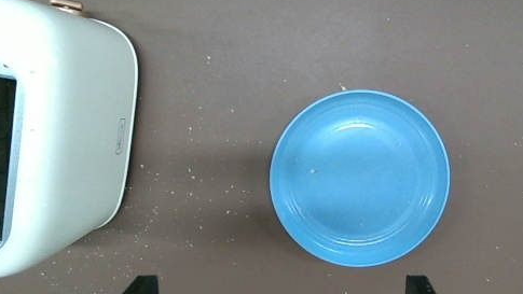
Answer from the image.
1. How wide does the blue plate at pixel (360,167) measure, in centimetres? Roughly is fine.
Roughly 20 cm
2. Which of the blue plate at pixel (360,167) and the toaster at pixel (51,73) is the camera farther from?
The blue plate
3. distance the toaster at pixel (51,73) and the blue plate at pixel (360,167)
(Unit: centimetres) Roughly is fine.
Roughly 31 cm
